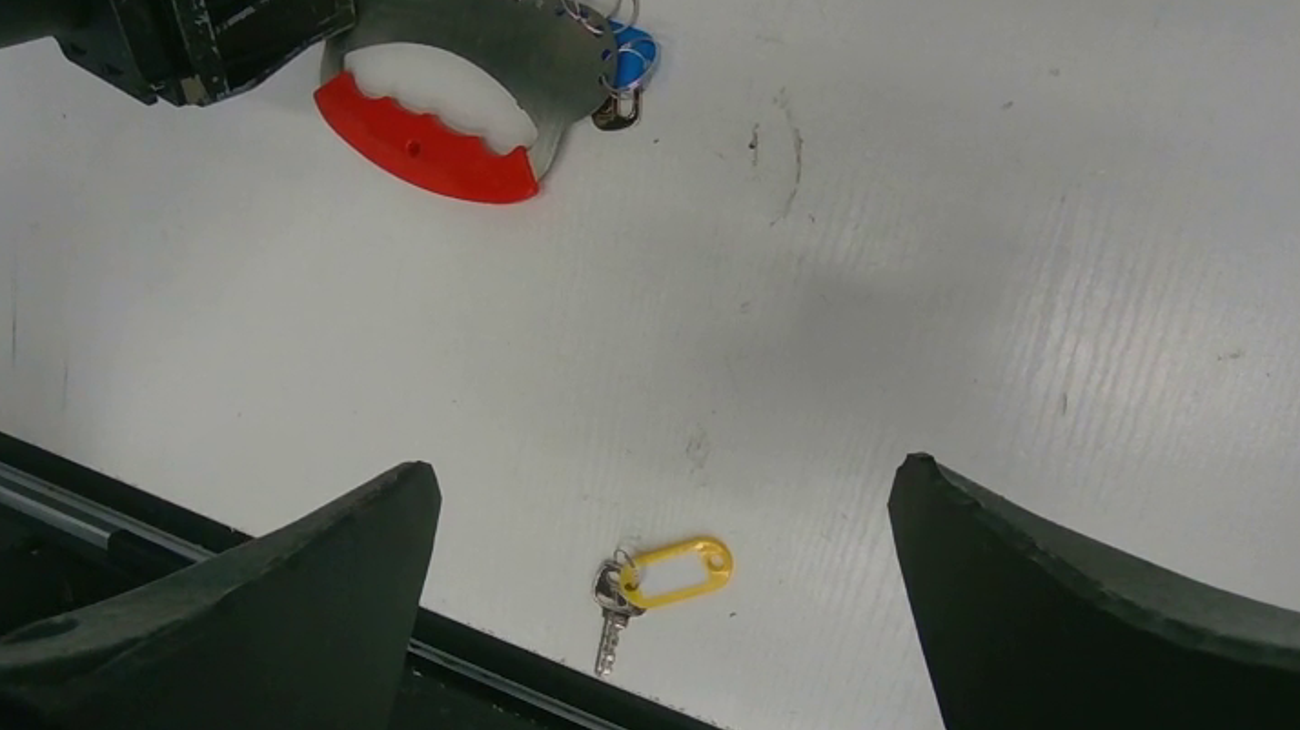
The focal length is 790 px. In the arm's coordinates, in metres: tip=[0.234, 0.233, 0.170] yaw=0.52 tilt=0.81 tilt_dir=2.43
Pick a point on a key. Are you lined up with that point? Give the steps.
Key: at (661, 579)
Where the gripper would land if lowered vertically: (804, 371)
Offset right in the image ≈ -0.057 m
Offset up in the image ≈ -0.088 m
Image right, in the arm's axes = (cos(yaw), sin(yaw)) = (cos(0.52), sin(0.52)) = (0.868, 0.497)
Image up, in the arm's axes = (-sin(yaw), cos(yaw)) = (-0.497, 0.868)
Move = offset right * image right + offset up * image up = -0.057 * (0.868, 0.497) + (-0.088) * (-0.497, 0.868) = (-0.006, -0.105) m
New position = tip + move = (0.234, 0.233) + (-0.006, -0.105) = (0.228, 0.128) m
Distance to move = sqrt((-0.006)^2 + (-0.105)^2) = 0.105 m
Lined up (within 0.02 m)? 0.105 >= 0.02, so no
